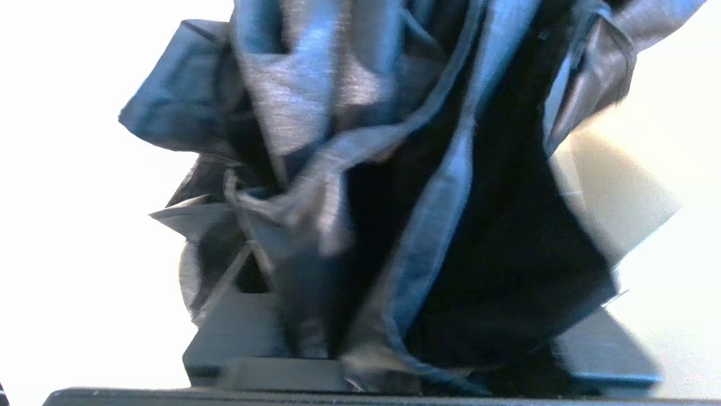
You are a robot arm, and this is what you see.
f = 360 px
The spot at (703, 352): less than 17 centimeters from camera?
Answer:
nope
